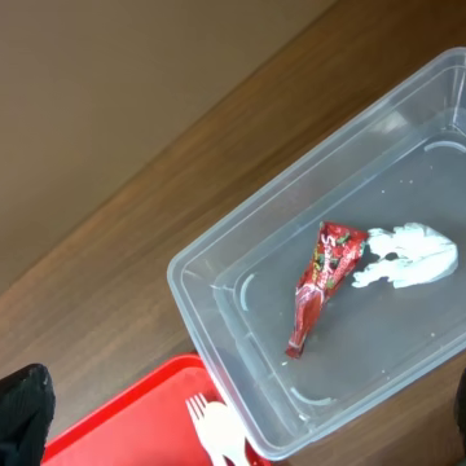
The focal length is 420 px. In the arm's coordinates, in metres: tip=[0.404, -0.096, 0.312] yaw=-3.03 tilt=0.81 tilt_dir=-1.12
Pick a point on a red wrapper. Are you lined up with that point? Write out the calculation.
Red wrapper: pixel (342, 240)
Where the gripper would land, going straight down: (371, 376)
Error right in the picture ≈ -0.015 m
Error up in the picture ≈ 0.123 m
Picture right, in the arm's axes = (cos(yaw), sin(yaw)) = (cos(-3.03), sin(-3.03)) = (-0.994, -0.111)
Picture up, in the arm's axes = (-sin(yaw), cos(yaw)) = (0.111, -0.994)
Move = error right × picture right + error up × picture up = -0.015 × (-0.994, -0.111) + 0.123 × (0.111, -0.994) = (0.029, -0.121) m
Goal = tip + move = (0.404, -0.096) + (0.029, -0.121) = (0.433, -0.217) m
Distance to move = √(0.029² + (-0.121)²) = 0.124 m
Lined up (within 0.02 m)? 0.124 ≥ 0.02, so no
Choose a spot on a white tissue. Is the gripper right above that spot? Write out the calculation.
White tissue: pixel (426, 263)
Where the gripper would land, going straight down: (371, 376)
Error right in the picture ≈ 0.057 m
Error up in the picture ≈ 0.092 m
Picture right, in the arm's axes = (cos(yaw), sin(yaw)) = (cos(-3.03), sin(-3.03)) = (-0.994, -0.111)
Picture up, in the arm's axes = (-sin(yaw), cos(yaw)) = (0.111, -0.994)
Move = error right × picture right + error up × picture up = 0.057 × (-0.994, -0.111) + 0.092 × (0.111, -0.994) = (-0.046, -0.098) m
Goal = tip + move = (0.404, -0.096) + (-0.046, -0.098) = (0.358, -0.194) m
Distance to move = √((-0.046)² + (-0.098)²) = 0.108 m
Lined up (within 0.02 m)? 0.108 ≥ 0.02, so no
